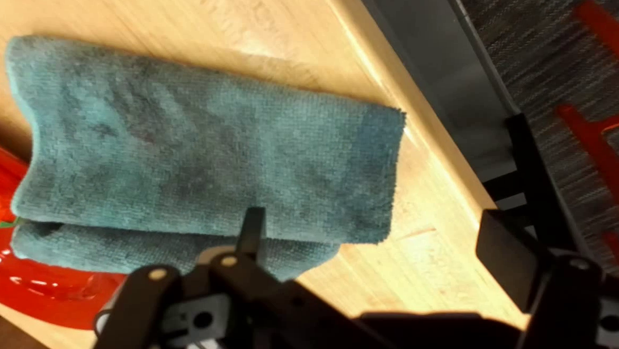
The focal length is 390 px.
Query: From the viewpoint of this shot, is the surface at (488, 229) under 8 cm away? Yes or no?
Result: No
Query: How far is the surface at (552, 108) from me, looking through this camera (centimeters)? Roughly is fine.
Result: It's 114 cm away.
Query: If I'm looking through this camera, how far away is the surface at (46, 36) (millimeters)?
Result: Its depth is about 221 mm.
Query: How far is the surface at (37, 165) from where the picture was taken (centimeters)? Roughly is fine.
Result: About 22 cm.
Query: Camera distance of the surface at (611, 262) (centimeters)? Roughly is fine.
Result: It's about 141 cm away.
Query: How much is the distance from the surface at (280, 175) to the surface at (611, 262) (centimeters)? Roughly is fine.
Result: Around 166 cm, point to point.
